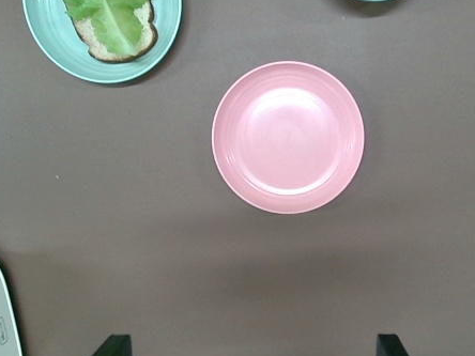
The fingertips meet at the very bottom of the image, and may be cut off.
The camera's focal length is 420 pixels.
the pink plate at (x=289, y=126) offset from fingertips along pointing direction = 40.5 cm.
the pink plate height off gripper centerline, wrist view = Up by 10.9 cm.
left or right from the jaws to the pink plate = Right.
